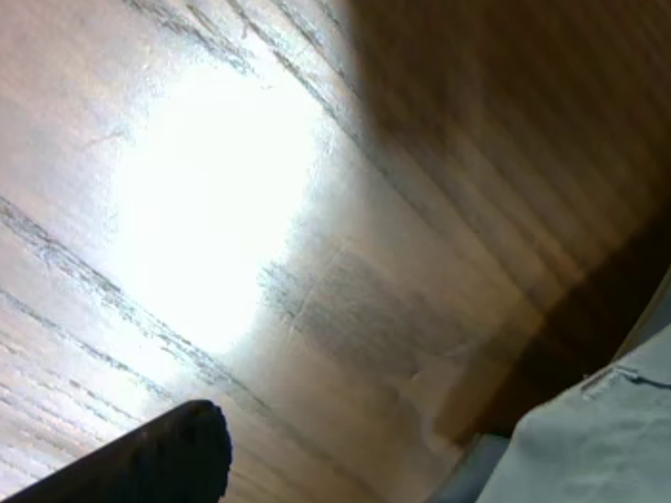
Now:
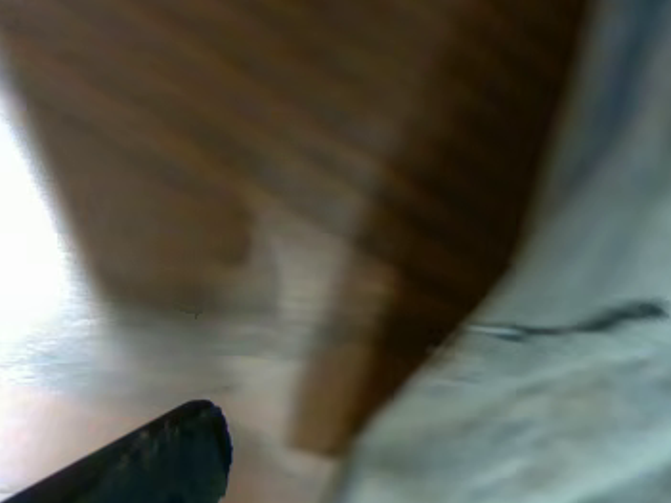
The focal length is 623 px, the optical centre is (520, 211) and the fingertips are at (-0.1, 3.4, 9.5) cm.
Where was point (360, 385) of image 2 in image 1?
[493, 396]
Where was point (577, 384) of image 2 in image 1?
[658, 431]
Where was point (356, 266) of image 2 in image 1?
[521, 310]
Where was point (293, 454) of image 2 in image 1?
[434, 435]
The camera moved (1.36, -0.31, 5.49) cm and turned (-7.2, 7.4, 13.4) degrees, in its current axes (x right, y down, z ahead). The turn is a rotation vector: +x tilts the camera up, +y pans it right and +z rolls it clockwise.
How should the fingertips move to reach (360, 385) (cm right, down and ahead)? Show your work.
Match in image 1: (493, 396)
Lens distortion: small
Without the rotation = (493, 396) rotated by (7.2, -7.4, -13.4) degrees = (448, 326)
Parallax in x = 448 - 360 = 88 px
Pixels from centre = 448 - 520 = -72 px
Depth = (focal length * move right - pixels from centre * move ahead) / parallax = (623 * 1.36 - (-72) * 5.49) / 88 = (847.28 - (-395.28)) / 88 = 1242.56 / 88 = 14.1 cm
Right of the camera = (x - centre x) * depth / focal length = (360 - 520) * 14.1 / 623 = -3.6 cm
Down from the camera = (y - centre y) * depth / focal length = (385 - 211) * 14.1 / 623 = 3.9 cm
Offset = (right, down, depth) - fingertips = (-3.6, 3.9, 14.1) - (-0.1, 3.4, 9.5) = (-3.5, 0.5, 4.6) cm
Between the fingers? no
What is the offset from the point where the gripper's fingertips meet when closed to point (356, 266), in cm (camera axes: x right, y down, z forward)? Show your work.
Match in image 1: (521, 310)
Lens distortion: small
Without the rotation = (521, 310) rotated by (7.2, -7.4, -13.4) degrees = (455, 238)
Parallax in x = 455 - 356 = 99 px
Pixels from centre = 455 - 520 = -65 px
Depth = (focal length * move right - pixels from centre * move ahead) / parallax = (623 * 1.36 - (-65) * 5.49) / 99 = (847.28 - (-356.85)) / 99 = 1204.13 / 99 = 12.2 cm
Right of the camera = (x - centre x) * depth / focal length = (356 - 520) * 12.2 / 623 = -3.2 cm
Down from the camera = (y - centre y) * depth / focal length = (266 - 211) * 12.2 / 623 = 1.1 cm
Offset = (right, down, depth) - fingertips = (-3.2, 1.1, 12.2) - (-0.1, 3.4, 9.5) = (-3.1, -2.3, 2.7) cm
Between the fingers? no
